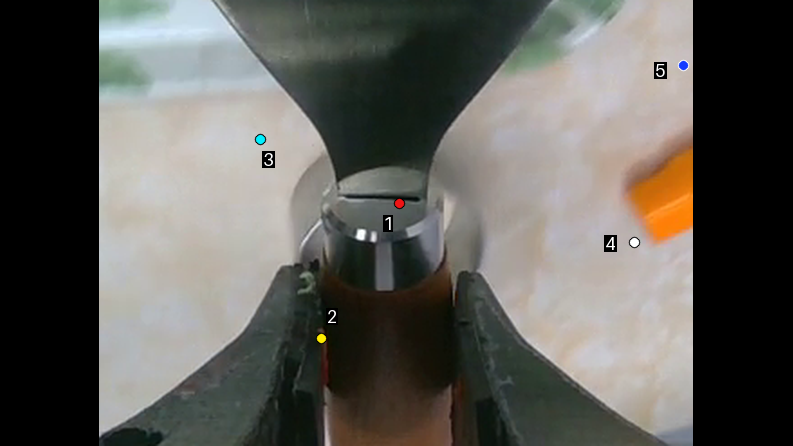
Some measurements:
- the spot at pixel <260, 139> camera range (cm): 28.2
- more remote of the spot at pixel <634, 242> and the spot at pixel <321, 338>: spot at pixel <634, 242>
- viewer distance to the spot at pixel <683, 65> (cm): 29.7
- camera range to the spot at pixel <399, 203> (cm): 11.8
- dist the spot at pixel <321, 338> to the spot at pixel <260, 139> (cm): 17.1
